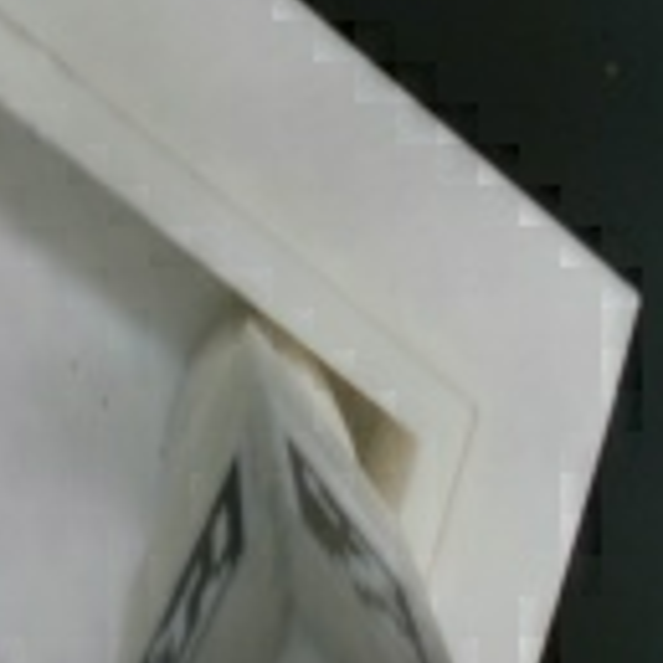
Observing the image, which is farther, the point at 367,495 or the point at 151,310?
the point at 151,310

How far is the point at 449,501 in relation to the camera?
13.7cm

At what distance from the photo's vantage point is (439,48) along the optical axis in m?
0.157

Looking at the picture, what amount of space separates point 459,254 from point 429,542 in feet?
0.090

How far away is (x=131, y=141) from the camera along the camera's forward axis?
0.124m

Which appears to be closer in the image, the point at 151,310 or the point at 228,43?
the point at 228,43

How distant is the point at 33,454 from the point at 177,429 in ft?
0.097

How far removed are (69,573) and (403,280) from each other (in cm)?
7.4

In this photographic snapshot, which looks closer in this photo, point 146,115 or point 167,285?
point 146,115

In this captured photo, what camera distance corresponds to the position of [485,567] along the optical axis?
139mm

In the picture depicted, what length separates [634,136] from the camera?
164 mm

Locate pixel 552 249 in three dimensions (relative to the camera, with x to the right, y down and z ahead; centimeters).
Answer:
(3.6, -0.8, 13.5)

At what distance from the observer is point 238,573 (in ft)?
0.270

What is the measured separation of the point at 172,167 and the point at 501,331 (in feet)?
0.182

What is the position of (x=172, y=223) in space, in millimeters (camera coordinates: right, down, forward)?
(-25, -10, 126)

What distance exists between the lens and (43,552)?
0.507 feet

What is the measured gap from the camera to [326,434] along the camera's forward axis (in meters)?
0.126

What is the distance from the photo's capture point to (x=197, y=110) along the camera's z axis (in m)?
0.125

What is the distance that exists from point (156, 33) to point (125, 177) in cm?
1.3

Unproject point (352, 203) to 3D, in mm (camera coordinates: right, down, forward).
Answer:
(3, -12, 129)

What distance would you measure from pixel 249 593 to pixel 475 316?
0.067 m
